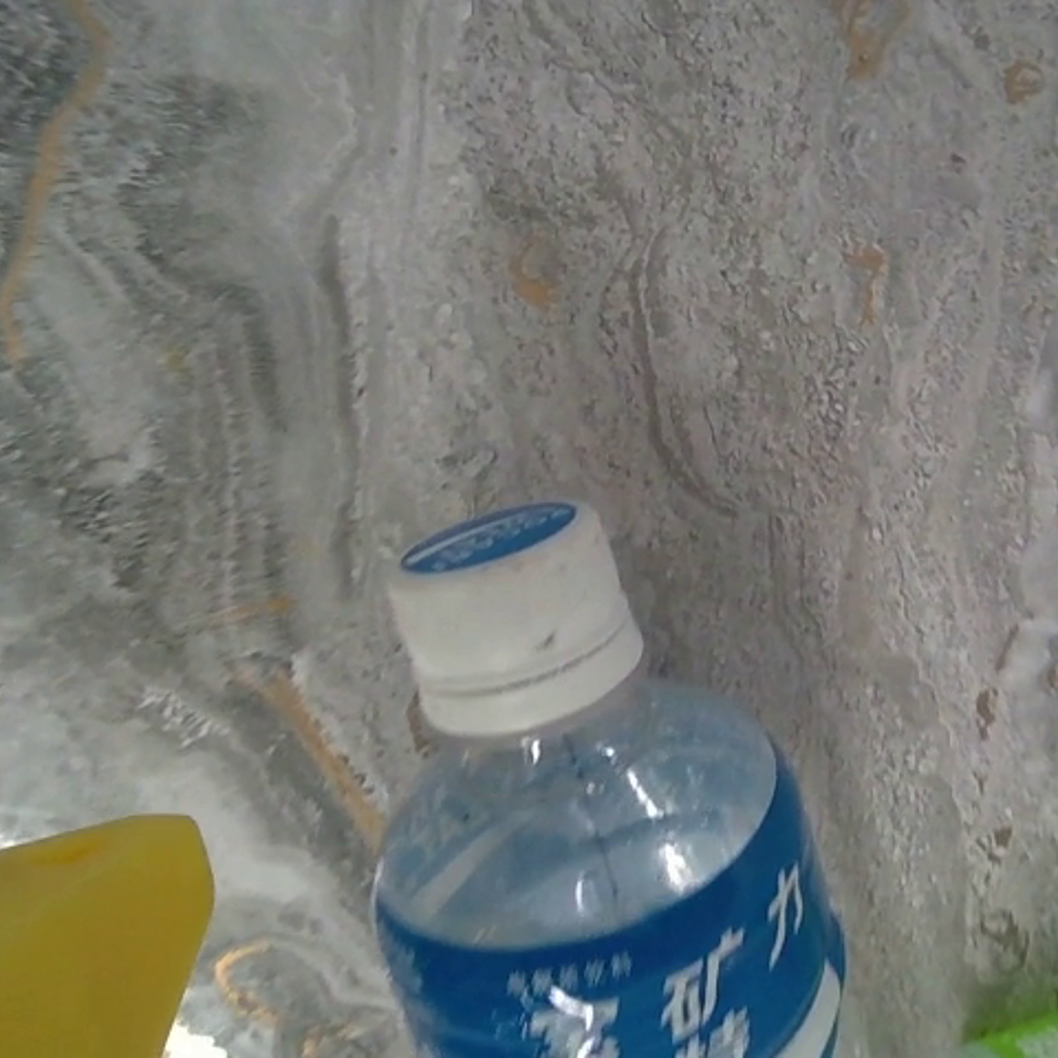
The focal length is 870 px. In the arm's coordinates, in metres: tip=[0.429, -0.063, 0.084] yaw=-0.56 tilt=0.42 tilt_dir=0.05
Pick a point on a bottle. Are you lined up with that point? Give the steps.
Bottle: at (600, 882)
Where the gripper would land: (577, 778)
Gap right in the image: about 0.000 m
Gap up in the image: about -0.009 m
Image right, in the arm's axes = (cos(yaw), sin(yaw)) = (cos(-0.56), sin(-0.56)) = (0.847, -0.531)
Image up, in the arm's axes = (-sin(yaw), cos(yaw)) = (0.531, 0.847)
Move = gap right * image right + gap up * image up = 0.000 * (0.847, -0.531) + (-0.009) * (0.531, 0.847) = (-0.005, -0.008) m
New position = tip + move = (0.429, -0.063) + (-0.005, -0.008) = (0.424, -0.071) m
Length of the move = sqrt((-0.005)^2 + (-0.008)^2) = 0.009 m
Lined up (within 0.02 m)? 0.009 < 0.02, so yes
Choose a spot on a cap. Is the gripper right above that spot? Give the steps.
Cap: at (519, 629)
Where the gripper would land: (577, 778)
Gap right in the image: about -0.007 m
Gap up in the image: about 0.020 m
Image right, in the arm's axes = (cos(yaw), sin(yaw)) = (cos(-0.56), sin(-0.56)) = (0.847, -0.531)
Image up, in the arm's axes = (-sin(yaw), cos(yaw)) = (0.531, 0.847)
Move = gap right * image right + gap up * image up = -0.007 * (0.847, -0.531) + 0.020 * (0.531, 0.847) = (0.005, 0.021) m
New position = tip + move = (0.429, -0.063) + (0.005, 0.021) = (0.434, -0.042) m
Length of the move = sqrt(0.005^2 + 0.021^2) = 0.022 m
Lined up (within 0.02 m)? 0.022 >= 0.02, so no
